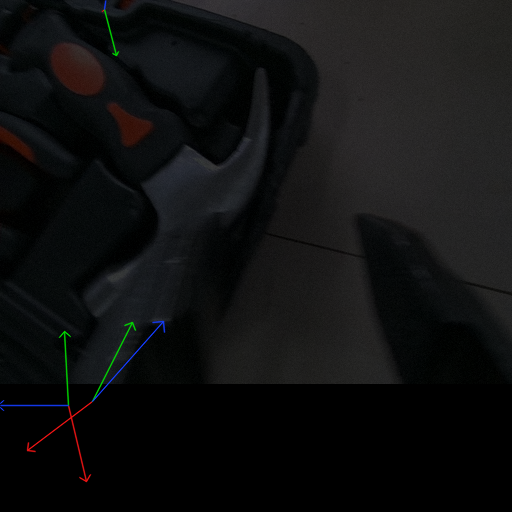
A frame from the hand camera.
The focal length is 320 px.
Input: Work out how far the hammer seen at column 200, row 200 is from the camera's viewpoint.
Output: Roughly 100 millimetres from the viewpoint.
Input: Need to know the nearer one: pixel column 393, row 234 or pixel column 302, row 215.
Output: Pixel column 393, row 234 is the nearer one.
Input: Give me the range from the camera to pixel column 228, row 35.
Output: 118 millimetres.
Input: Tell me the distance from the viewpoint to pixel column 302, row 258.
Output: Approximately 110 millimetres.
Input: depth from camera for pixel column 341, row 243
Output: It's 109 millimetres away.
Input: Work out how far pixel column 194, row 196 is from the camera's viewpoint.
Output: 101 millimetres or so.
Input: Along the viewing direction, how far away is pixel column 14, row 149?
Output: The depth is 119 millimetres.
